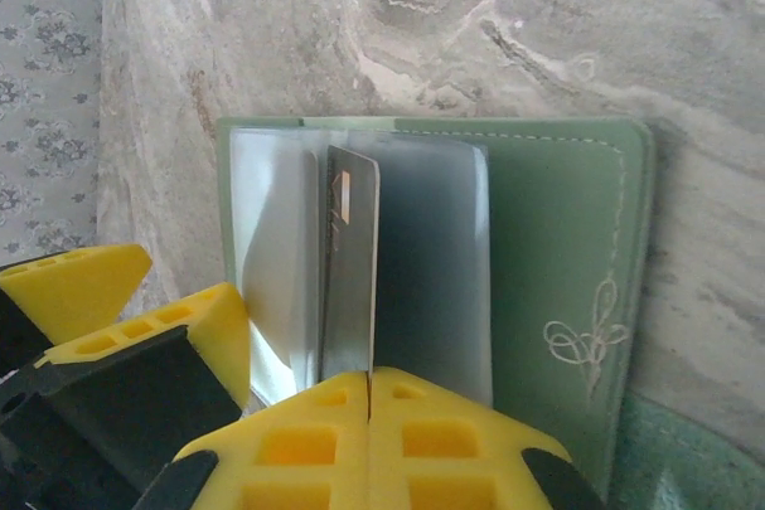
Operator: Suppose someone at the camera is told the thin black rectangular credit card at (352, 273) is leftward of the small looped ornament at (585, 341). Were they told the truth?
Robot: Yes
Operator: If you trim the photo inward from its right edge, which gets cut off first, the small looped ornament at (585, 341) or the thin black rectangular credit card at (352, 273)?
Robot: The small looped ornament
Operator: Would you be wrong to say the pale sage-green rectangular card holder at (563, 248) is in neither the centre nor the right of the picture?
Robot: Yes
